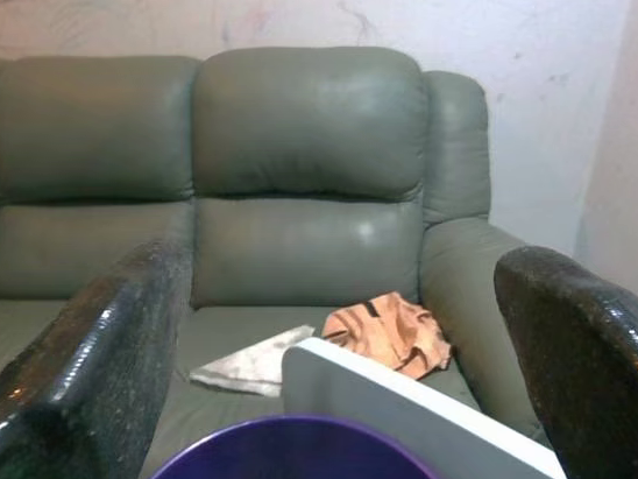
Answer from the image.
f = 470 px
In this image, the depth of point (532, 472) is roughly 376mm.
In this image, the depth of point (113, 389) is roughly 65mm.
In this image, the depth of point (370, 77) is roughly 1052mm.
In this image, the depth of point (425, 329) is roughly 865mm.
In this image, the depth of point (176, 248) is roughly 94mm.
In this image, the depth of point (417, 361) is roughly 812mm.
